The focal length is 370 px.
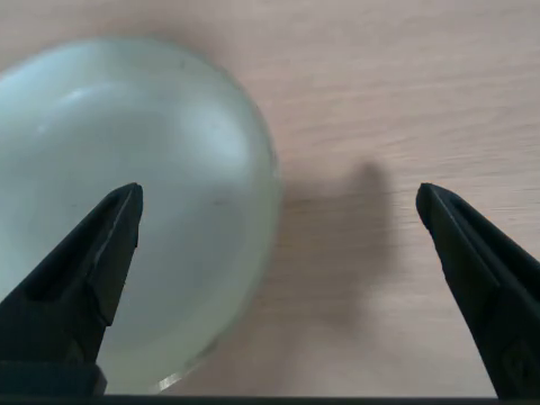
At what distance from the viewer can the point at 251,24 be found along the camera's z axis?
0.205m

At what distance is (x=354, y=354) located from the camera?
14.4 cm

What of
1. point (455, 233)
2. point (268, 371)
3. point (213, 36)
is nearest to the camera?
point (455, 233)

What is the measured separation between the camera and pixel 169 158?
0.180 meters

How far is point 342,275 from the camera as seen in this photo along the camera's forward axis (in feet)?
0.506

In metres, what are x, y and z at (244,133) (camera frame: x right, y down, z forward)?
(-0.012, -0.034, 0.181)

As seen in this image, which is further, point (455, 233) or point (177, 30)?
point (177, 30)

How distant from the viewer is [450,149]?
0.168 m

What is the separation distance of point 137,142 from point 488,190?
0.164 metres

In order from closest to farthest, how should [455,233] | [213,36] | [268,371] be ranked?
[455,233] < [268,371] < [213,36]

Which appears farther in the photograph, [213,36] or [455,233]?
[213,36]

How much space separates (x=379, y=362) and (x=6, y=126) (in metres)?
0.208

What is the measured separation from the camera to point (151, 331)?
6.02 inches

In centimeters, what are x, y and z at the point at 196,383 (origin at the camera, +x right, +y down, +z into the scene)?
(-2.9, 7.2, 14.5)

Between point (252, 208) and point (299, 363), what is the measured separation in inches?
2.65

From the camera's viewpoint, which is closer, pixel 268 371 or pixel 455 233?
pixel 455 233

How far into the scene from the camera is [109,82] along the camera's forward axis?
19.8 cm

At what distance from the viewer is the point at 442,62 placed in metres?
0.184

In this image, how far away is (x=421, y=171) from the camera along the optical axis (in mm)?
166

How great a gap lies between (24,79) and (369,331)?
20.2 cm

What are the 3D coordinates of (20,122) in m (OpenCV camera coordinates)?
(-0.131, -0.042, 0.188)

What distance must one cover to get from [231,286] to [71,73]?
0.457ft

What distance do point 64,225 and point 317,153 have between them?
0.125 metres
